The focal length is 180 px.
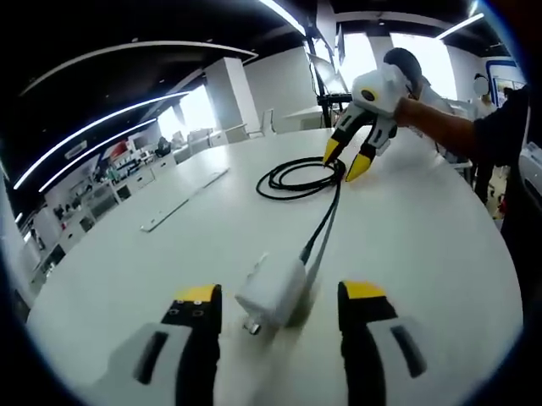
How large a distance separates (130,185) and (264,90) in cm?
438.6

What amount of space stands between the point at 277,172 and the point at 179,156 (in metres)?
2.70

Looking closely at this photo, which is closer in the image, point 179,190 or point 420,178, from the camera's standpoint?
point 420,178

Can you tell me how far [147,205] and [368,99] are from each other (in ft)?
2.05

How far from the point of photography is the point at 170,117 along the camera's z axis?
5.42 m

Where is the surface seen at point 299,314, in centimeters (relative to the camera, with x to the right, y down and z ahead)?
(1.8, 8.7, 12.0)

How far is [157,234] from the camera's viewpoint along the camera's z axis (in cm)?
28.5

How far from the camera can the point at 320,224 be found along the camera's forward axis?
0.669 ft

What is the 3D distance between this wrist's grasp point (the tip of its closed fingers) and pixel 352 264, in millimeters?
76

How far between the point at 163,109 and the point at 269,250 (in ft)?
25.13

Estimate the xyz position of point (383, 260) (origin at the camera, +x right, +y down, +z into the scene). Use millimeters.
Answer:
(99, 54, 137)

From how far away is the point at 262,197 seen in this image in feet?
1.00

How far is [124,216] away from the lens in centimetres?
45.2

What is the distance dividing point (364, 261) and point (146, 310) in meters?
0.24

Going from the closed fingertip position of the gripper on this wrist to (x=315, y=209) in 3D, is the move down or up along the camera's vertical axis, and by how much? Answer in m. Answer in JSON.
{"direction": "up", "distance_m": 0.042}

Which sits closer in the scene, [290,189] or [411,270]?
[411,270]

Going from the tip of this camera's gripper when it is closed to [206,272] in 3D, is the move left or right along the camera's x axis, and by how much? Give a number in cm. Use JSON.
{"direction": "left", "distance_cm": 7.6}

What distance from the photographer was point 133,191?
5.475 feet

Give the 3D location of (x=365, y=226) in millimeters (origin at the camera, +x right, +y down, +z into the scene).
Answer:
(100, 26, 182)

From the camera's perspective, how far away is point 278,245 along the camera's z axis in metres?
0.20

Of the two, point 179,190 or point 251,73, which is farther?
point 251,73

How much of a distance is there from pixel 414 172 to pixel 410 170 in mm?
13

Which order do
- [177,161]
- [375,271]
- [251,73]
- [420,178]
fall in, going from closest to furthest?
1. [375,271]
2. [420,178]
3. [177,161]
4. [251,73]

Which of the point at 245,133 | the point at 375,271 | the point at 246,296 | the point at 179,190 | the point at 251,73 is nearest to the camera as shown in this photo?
the point at 246,296

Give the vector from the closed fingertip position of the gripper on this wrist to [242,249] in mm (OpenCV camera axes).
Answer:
(-37, 4, 79)

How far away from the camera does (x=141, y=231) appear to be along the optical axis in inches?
12.48

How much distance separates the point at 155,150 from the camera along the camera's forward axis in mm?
2595
